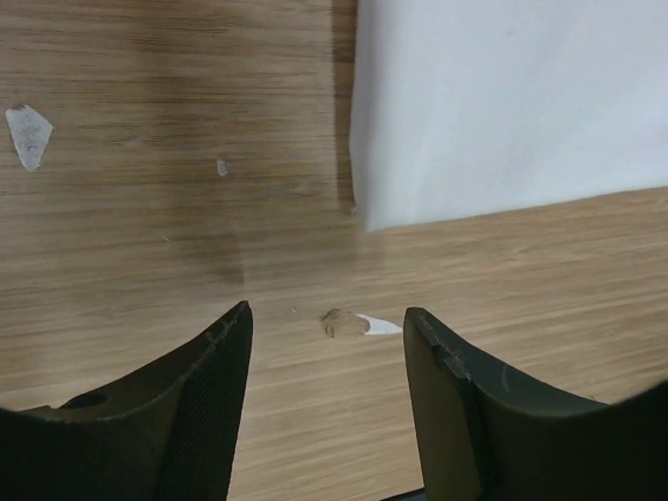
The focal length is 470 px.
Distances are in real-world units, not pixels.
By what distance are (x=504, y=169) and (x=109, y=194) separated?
115mm

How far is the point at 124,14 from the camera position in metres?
0.106

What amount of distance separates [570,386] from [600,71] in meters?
0.202

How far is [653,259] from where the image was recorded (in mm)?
227

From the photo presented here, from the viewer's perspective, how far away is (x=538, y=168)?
146 millimetres

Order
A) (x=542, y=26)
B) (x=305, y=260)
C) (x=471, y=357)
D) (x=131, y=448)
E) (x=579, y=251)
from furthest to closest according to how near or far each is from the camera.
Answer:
(x=579, y=251) > (x=305, y=260) > (x=542, y=26) > (x=471, y=357) > (x=131, y=448)

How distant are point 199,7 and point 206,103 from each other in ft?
0.073

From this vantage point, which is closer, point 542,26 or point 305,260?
point 542,26

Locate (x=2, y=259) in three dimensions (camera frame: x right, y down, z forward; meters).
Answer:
(-0.090, 0.002, 0.127)

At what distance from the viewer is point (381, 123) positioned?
12.7 centimetres

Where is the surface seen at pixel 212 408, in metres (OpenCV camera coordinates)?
(-0.027, 0.035, 0.102)

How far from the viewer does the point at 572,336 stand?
0.240 m

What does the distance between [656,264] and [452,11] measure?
0.188 metres

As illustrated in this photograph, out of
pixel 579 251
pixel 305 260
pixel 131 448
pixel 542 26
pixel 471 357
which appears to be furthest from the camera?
pixel 579 251

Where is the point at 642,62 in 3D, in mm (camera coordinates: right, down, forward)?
(91, -56, 135)

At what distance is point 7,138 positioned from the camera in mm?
112

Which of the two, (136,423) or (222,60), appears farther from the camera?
(222,60)

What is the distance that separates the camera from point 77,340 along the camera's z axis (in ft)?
0.484

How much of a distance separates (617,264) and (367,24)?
17.4 centimetres

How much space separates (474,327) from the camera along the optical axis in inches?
8.25

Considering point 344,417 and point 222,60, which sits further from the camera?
point 344,417

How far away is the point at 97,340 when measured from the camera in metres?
0.150

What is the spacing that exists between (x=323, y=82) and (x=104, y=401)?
0.312 ft
